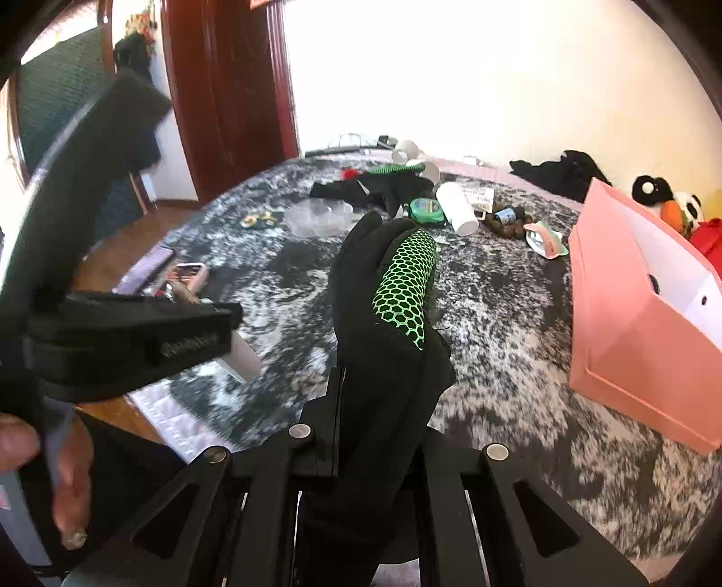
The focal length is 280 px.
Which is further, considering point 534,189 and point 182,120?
point 182,120

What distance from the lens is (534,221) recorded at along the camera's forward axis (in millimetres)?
389

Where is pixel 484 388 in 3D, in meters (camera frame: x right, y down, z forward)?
(0.106, 0.067, 0.202)

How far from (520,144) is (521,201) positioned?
0.985ft

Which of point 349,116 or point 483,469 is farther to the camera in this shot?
point 349,116

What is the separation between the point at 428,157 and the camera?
634mm

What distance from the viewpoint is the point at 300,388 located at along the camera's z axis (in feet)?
0.705

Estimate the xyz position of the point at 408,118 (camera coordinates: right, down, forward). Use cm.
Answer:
(16.1, -56.0, 67.8)

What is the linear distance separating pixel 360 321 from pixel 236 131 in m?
1.708

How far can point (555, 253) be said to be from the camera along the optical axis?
0.325 m

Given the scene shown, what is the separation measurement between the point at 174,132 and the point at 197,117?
217mm

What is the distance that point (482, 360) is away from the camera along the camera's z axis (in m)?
0.221

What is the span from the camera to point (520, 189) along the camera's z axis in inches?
18.84

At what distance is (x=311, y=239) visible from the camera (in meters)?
0.361

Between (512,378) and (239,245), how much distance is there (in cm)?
37.4

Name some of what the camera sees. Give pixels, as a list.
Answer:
- pink open box (640, 326)

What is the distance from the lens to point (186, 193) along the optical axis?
1.489 meters

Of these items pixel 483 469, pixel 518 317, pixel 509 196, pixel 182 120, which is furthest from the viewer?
pixel 182 120
